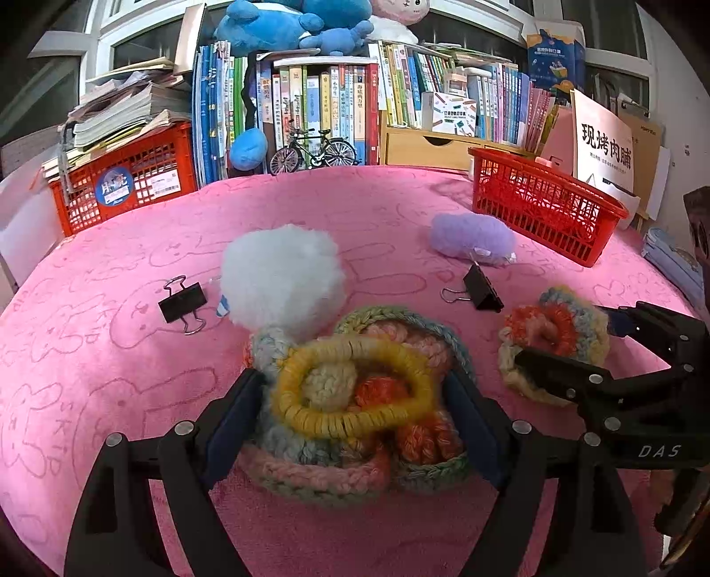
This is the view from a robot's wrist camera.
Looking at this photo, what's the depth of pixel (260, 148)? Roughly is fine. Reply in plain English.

From the lens, pixel (260, 148) is about 40 centimeters away.

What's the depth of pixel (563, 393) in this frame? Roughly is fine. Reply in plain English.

Looking through the camera, pixel (563, 393) is about 9 centimeters away.

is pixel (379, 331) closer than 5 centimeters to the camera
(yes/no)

No.

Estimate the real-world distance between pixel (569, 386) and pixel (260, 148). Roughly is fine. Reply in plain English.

Pixel (569, 386) and pixel (260, 148) sit about 50 centimeters from each other.

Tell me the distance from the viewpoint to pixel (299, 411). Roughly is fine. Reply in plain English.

The z-distance from the camera to pixel (299, 411) is 9 centimeters.

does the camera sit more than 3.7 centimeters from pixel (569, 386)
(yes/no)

Yes.

